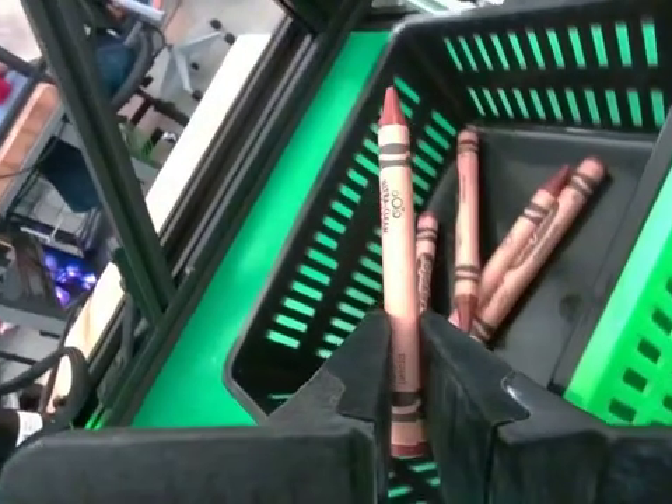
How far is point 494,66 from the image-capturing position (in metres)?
0.161

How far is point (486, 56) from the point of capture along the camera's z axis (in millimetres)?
159

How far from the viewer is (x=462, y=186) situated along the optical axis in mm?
178

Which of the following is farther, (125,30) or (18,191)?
(125,30)

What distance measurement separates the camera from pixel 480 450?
0.060 meters

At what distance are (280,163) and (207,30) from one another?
243.1 cm

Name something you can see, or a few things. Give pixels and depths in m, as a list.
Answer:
- brown-red paper-wrapped crayon (399,266): 0.102 m
- black slotted plastic tray (331,252): 0.179 m
- dark plastic basket (331,303): 0.183 m

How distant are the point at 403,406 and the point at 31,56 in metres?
1.467

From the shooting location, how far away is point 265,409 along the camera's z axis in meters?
0.148

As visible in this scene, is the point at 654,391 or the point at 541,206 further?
the point at 541,206

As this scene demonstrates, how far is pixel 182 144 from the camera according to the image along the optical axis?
433 mm

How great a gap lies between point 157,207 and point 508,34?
0.345 meters

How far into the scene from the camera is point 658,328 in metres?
0.090

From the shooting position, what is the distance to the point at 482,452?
0.060m

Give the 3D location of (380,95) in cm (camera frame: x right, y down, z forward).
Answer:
(1.7, -6.0, 17.4)

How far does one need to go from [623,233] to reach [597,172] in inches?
2.65

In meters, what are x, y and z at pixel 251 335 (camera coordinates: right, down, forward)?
(-0.031, 0.031, 0.170)

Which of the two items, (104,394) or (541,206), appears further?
(104,394)
